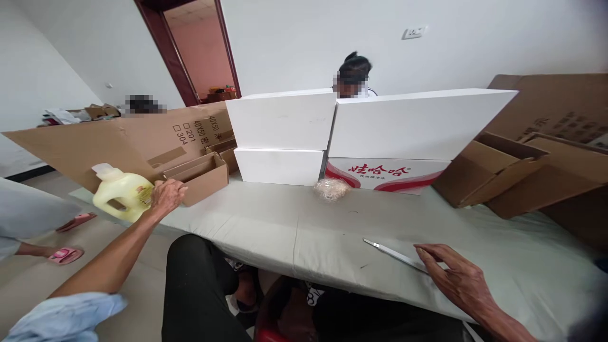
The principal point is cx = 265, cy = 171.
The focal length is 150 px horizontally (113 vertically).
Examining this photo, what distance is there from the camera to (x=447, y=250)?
308mm

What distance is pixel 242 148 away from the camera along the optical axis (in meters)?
0.603

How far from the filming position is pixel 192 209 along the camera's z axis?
23.01 inches

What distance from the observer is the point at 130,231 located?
1.079 feet

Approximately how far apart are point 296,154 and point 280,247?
40.7 cm

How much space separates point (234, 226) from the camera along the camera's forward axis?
0.511 meters

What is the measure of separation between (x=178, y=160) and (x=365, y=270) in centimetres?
80.6

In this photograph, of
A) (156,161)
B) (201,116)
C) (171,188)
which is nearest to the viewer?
(171,188)

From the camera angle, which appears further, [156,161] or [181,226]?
[156,161]

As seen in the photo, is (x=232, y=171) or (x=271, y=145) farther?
(x=232, y=171)

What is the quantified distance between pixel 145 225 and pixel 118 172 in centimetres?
28.7

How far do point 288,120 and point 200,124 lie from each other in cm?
45.5

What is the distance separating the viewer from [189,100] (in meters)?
2.066

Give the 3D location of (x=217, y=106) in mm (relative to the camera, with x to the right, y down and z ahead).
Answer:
(-242, -432, 747)

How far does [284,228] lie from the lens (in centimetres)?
48.9

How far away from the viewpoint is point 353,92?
100.2cm

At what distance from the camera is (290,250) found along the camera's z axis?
42.3 centimetres

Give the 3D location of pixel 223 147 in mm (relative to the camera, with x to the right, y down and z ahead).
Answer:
(-252, -189, 875)

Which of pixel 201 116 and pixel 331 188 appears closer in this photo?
pixel 331 188

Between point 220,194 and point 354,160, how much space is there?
22.02 inches

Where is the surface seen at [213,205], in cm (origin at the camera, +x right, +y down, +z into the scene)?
(-21.1, 17.8, 59.5)

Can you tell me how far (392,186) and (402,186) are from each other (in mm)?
31

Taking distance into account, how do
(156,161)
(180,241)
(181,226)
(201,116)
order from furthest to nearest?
(201,116) > (156,161) > (181,226) > (180,241)
